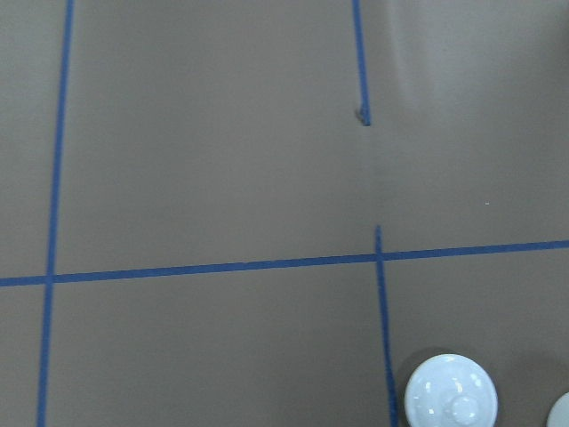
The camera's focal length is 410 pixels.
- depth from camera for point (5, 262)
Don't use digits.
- forty-eight centimetres
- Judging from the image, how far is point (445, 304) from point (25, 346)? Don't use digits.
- forty-nine centimetres
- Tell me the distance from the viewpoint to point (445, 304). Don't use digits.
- fifty centimetres
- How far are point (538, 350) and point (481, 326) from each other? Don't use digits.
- eight centimetres
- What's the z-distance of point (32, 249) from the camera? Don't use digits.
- forty-nine centimetres
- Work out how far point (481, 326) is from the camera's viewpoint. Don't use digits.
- fifty centimetres
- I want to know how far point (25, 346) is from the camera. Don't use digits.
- forty-seven centimetres
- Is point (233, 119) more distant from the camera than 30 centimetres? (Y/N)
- Y
